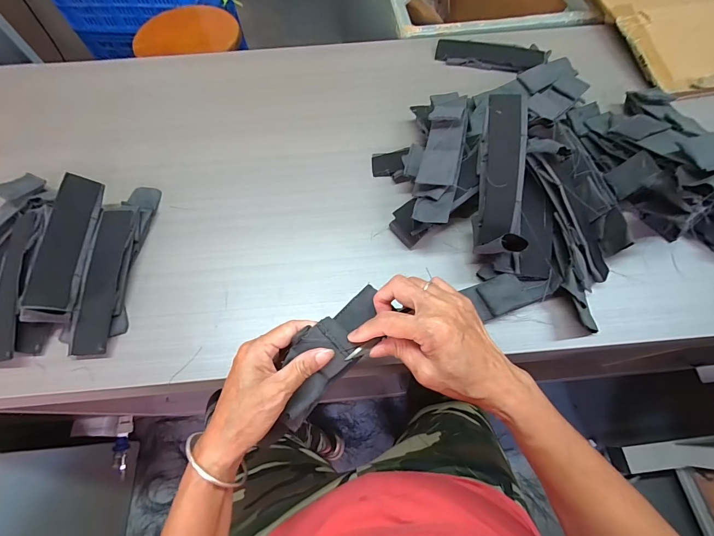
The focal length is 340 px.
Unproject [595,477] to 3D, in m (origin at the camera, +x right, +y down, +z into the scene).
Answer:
(0.187, 0.165, 0.264)

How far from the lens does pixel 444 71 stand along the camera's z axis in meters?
0.600

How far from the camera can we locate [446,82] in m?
0.592

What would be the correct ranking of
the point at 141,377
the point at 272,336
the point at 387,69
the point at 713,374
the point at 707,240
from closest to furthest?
the point at 272,336 < the point at 141,377 < the point at 707,240 < the point at 387,69 < the point at 713,374

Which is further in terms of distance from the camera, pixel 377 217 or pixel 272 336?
pixel 377 217

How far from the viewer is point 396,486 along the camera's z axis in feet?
1.126

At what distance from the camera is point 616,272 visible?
1.427ft

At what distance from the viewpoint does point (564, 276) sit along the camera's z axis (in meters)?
0.406

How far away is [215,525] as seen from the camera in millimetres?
260

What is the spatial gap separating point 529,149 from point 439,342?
295mm

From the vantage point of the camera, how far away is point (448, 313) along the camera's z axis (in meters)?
0.271

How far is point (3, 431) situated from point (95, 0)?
152.7cm

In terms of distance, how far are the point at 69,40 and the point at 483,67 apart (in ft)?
8.033

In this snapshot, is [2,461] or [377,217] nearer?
[377,217]

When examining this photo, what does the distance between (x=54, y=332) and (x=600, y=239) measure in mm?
694

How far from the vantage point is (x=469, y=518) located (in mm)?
310

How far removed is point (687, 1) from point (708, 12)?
39mm

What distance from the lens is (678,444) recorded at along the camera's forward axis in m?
0.843

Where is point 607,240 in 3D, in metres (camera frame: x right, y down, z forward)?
(0.317, -0.035, 0.425)

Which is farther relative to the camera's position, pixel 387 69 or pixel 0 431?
pixel 0 431

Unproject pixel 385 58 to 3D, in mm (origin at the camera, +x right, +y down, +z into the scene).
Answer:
(54, -396, 635)

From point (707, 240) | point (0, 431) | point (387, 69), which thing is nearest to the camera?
point (707, 240)

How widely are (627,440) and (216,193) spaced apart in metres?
1.334
